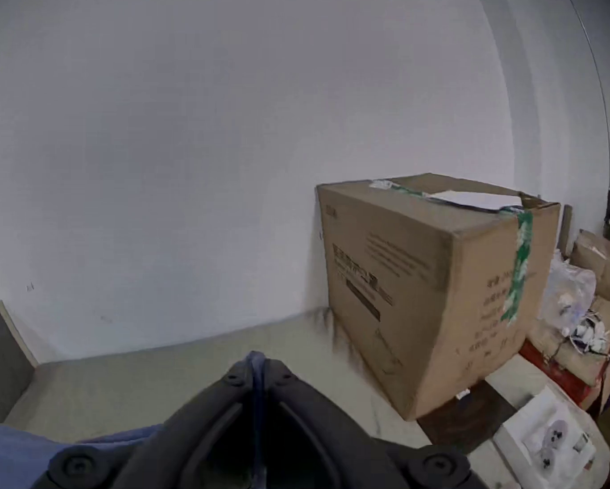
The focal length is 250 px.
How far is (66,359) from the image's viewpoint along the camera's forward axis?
2.403 ft

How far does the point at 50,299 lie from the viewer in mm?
658

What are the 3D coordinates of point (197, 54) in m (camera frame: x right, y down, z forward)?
(-0.313, -0.626, 0.624)

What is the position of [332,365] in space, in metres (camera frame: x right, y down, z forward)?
(0.098, 0.381, 0.750)

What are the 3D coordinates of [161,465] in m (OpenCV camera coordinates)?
(-0.031, 0.053, 0.037)

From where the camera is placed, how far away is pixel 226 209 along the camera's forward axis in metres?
0.82

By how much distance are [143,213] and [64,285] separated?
1.576 ft

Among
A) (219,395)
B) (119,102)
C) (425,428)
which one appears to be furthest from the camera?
(119,102)

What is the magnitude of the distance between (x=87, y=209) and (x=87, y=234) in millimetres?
92

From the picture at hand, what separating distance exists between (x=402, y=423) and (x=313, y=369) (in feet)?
1.06

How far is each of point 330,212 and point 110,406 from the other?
3.314 feet

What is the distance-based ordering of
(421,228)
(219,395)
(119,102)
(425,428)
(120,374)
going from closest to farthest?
(219,395)
(421,228)
(425,428)
(119,102)
(120,374)

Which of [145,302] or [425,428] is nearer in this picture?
[425,428]

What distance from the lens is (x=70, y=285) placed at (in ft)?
2.24

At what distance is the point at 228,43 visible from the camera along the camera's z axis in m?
0.64

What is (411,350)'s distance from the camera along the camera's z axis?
514mm

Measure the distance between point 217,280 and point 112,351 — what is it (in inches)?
24.03

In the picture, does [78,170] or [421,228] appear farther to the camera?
[78,170]

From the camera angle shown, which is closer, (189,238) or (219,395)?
(219,395)

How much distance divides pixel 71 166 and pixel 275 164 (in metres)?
0.73

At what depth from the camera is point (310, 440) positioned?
5.7cm

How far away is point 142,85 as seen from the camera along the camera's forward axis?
597mm

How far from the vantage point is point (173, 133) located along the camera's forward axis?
2.258 ft
